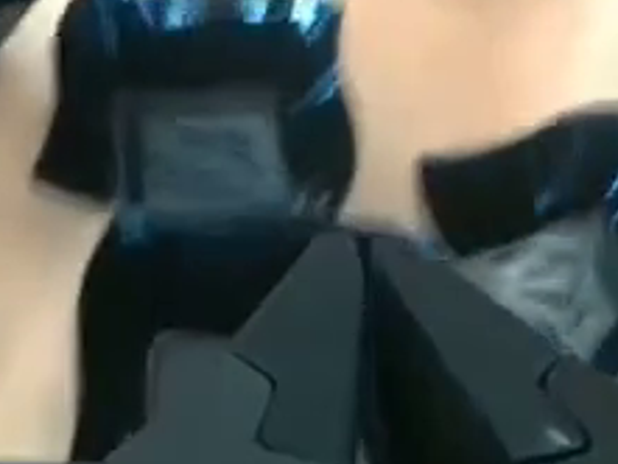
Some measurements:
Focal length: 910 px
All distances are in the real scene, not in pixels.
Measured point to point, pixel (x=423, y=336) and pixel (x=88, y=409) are 0.162 metres apart.
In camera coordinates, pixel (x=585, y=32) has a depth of 0.346 metres.
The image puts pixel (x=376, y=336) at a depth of 0.099 metres.
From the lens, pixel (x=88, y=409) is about 0.227 metres away.
